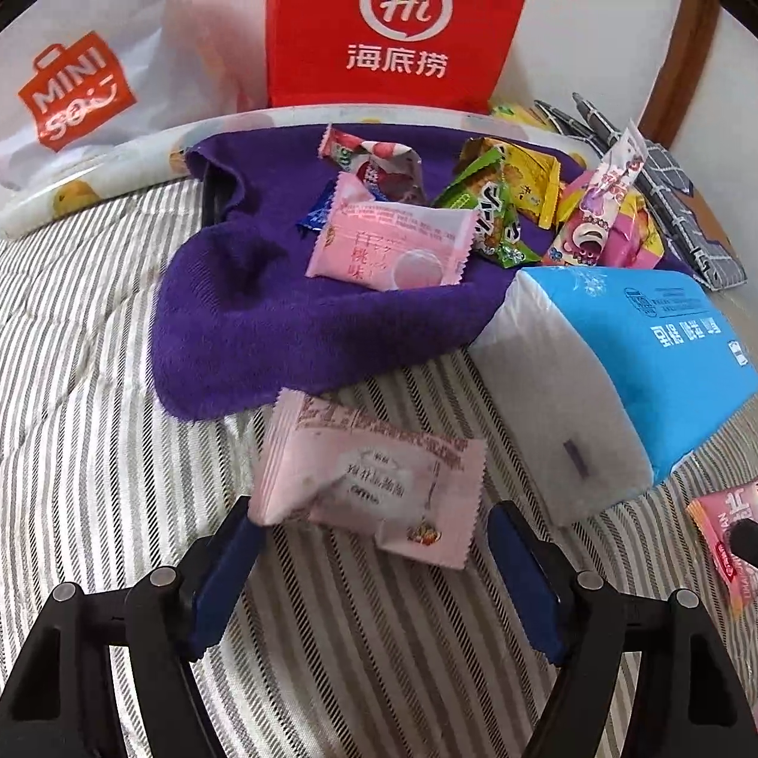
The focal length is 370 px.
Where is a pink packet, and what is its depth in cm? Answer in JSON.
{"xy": [332, 464], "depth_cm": 11.1}
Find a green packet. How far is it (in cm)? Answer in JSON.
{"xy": [482, 190], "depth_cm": 15.8}
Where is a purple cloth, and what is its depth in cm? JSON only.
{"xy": [242, 328], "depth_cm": 11.3}
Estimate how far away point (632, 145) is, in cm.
13.4
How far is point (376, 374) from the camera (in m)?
0.149
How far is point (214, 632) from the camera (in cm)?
6.9
